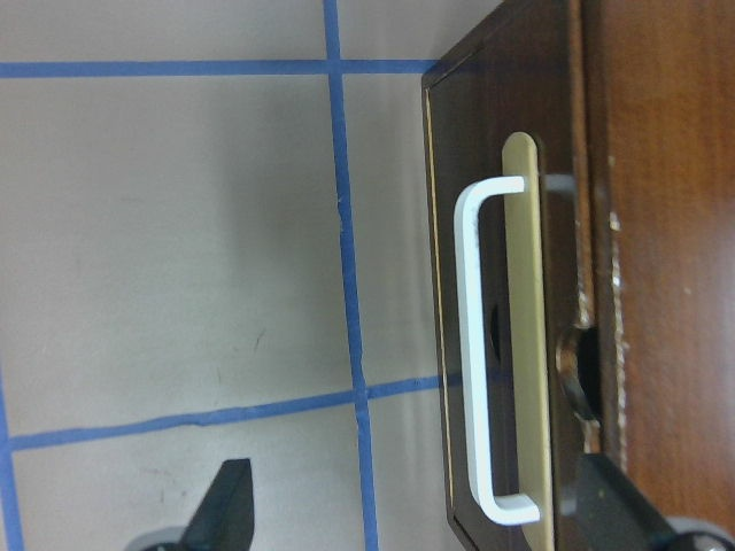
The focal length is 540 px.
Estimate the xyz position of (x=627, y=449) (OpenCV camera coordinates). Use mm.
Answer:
(101, 71, 216)

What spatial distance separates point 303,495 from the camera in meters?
0.42

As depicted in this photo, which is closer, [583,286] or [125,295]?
[583,286]

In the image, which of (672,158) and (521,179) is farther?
(521,179)

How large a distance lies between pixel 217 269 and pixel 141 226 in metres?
0.06

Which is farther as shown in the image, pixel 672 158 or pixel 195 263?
pixel 195 263

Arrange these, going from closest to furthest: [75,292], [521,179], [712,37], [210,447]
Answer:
1. [712,37]
2. [521,179]
3. [75,292]
4. [210,447]

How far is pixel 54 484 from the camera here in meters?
0.38

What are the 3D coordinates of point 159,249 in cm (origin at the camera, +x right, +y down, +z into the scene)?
(-15.0, -1.7, 37.0)

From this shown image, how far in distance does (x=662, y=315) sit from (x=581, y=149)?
0.241 feet

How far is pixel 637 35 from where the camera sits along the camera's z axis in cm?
19.9

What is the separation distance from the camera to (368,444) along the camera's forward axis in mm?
427

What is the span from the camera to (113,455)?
382 mm

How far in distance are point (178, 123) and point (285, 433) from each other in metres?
0.24

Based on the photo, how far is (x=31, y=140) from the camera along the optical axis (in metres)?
0.34

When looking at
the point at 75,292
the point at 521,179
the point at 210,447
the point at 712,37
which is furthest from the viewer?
the point at 210,447

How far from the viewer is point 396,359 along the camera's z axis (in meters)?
0.42

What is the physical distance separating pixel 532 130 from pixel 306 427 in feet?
0.91

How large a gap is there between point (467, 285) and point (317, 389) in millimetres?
188

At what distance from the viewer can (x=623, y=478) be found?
124 millimetres

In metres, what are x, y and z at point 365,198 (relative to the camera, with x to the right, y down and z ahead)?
(-0.008, -0.057, 0.400)

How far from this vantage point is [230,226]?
0.38 m

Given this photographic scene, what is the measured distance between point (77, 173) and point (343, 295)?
0.649 ft
